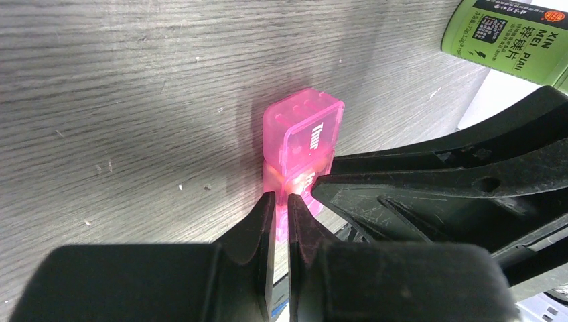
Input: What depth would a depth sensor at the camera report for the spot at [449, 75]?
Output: 0.328 m
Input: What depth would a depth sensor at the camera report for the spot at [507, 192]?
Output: 0.111 m
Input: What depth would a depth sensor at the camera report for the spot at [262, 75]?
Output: 0.120 m
